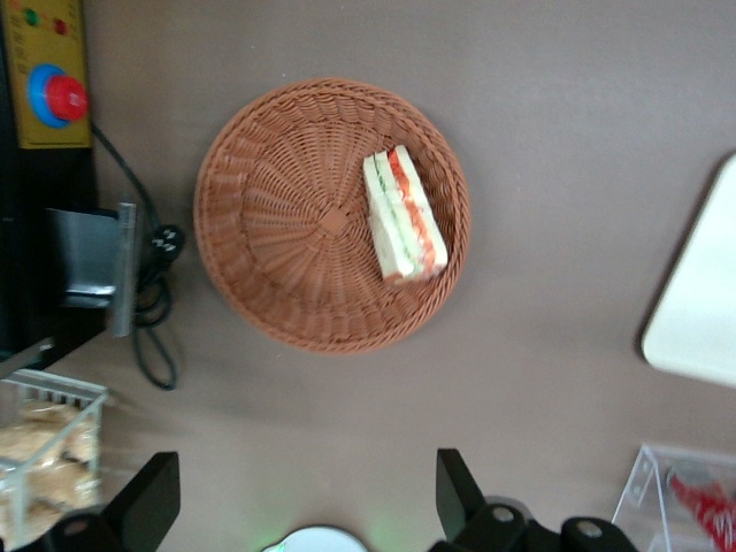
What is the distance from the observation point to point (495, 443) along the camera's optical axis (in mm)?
597

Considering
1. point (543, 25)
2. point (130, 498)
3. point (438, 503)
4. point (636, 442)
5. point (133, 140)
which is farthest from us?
point (636, 442)

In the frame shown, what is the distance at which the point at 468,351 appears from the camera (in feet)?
1.836

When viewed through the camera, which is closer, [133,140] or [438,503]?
[438,503]

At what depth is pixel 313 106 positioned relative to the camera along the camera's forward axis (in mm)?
452

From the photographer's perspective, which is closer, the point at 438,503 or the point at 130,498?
the point at 130,498

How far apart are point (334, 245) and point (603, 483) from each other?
0.489 m

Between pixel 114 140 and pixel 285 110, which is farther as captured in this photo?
pixel 114 140

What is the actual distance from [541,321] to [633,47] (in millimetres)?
305

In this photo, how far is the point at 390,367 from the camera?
57.3 cm

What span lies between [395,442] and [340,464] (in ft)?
0.278

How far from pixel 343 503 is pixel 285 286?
33.8 centimetres

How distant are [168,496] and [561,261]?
1.592ft

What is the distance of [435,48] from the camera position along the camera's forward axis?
0.458 metres

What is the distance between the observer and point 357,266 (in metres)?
0.517

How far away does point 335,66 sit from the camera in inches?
18.43

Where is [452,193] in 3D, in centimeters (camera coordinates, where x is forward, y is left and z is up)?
(44.7, -8.2, 8.8)

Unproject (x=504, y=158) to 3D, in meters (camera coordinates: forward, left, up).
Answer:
(0.487, -0.146, 0.135)

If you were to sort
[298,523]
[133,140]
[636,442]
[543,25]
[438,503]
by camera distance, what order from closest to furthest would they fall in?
1. [438,503]
2. [543,25]
3. [133,140]
4. [636,442]
5. [298,523]

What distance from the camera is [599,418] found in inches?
22.68

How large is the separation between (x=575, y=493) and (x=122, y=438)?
0.642 m

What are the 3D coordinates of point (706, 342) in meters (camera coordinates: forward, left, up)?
(0.532, -0.403, -0.072)

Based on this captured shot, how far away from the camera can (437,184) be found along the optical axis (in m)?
0.470
